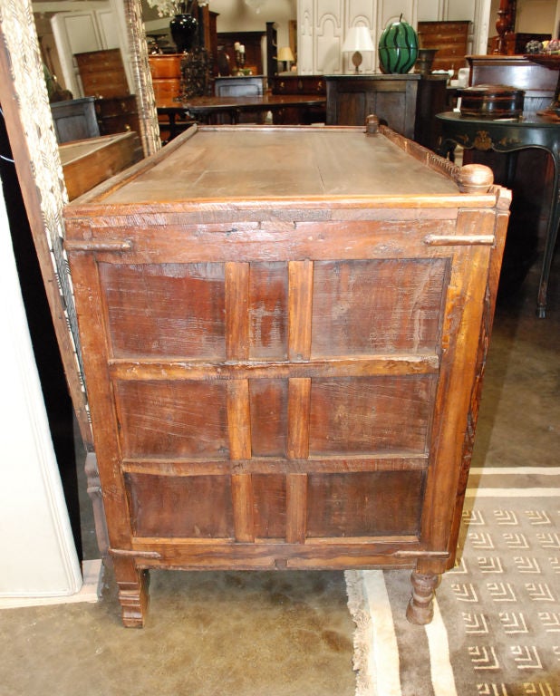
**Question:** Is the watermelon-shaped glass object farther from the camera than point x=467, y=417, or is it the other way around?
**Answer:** the watermelon-shaped glass object

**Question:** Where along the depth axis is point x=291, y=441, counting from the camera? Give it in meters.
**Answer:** 2.36 metres

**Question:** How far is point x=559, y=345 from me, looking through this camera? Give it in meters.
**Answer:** 3.78 metres

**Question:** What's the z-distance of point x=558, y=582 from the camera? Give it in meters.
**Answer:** 2.66 metres

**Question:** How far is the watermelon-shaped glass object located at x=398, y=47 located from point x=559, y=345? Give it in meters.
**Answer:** 1.88 metres

